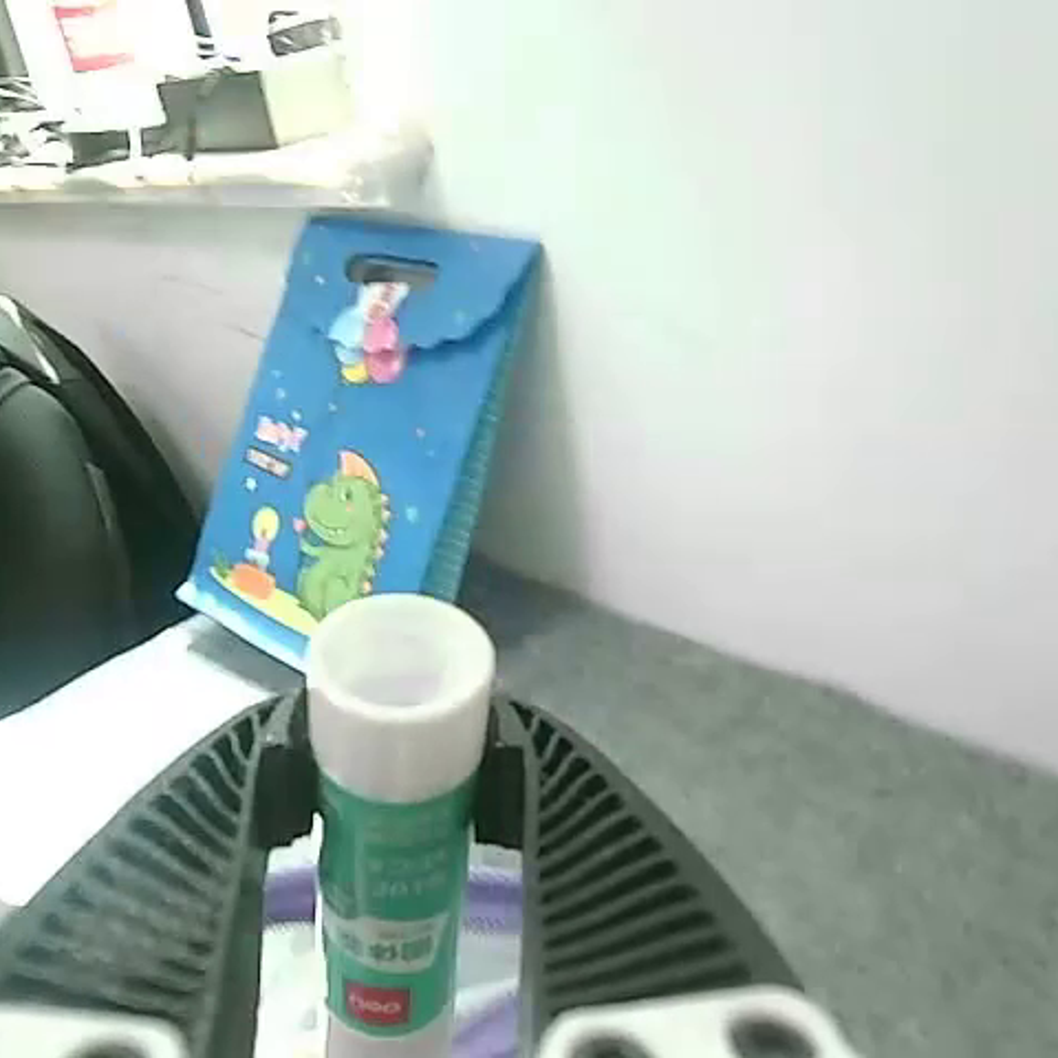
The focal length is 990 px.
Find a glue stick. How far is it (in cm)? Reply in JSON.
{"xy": [400, 849], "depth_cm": 11.6}
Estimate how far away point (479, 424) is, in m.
0.541
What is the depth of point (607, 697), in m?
0.528
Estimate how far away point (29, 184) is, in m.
0.889
